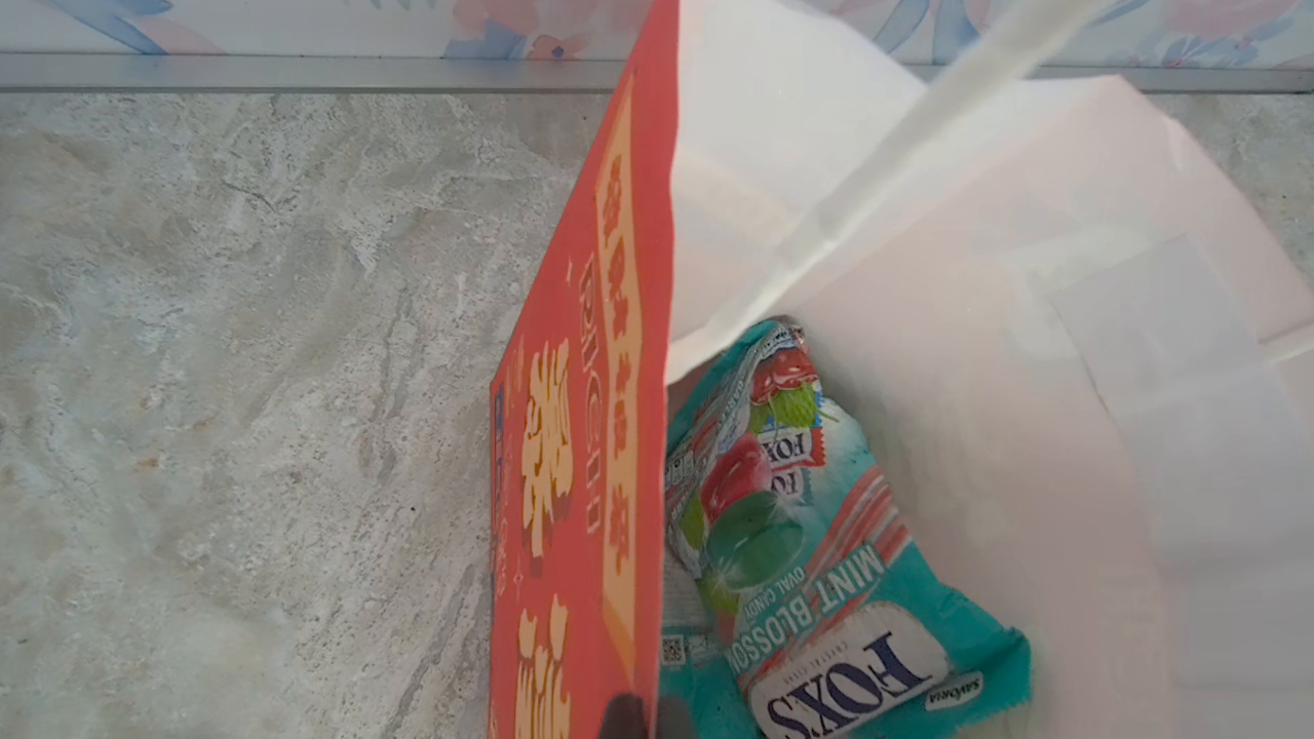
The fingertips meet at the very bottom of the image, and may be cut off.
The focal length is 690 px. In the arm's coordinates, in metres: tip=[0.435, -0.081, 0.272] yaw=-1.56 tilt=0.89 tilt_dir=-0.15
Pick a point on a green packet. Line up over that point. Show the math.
Green packet: at (866, 656)
Spot straight below the gripper: (544, 681)
Error right in the picture ≈ 0.099 m
Error up in the picture ≈ 0.008 m
Picture right, in the arm's axes = (cos(yaw), sin(yaw)) = (cos(-1.56), sin(-1.56)) = (0.011, -1.000)
Picture up, in the arm's axes = (-sin(yaw), cos(yaw)) = (1.000, 0.011)
Move = error right · picture right + error up · picture up = 0.099 · (0.011, -1.000) + 0.008 · (1.000, 0.011) = (0.009, -0.099) m
Goal = tip + move = (0.435, -0.081) + (0.009, -0.099) = (0.444, -0.180) m
Distance to move = √(0.009² + (-0.099)²) = 0.099 m
Already lined up (within 0.02 m)? 0.099 ≥ 0.02, so no
